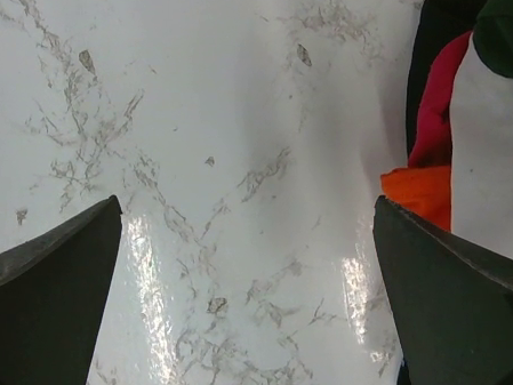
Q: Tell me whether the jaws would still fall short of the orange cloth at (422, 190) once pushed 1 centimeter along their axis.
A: Yes.
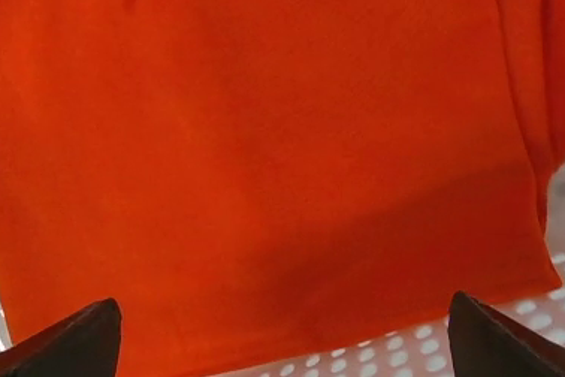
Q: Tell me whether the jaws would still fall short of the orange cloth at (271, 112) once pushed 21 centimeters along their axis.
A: No.
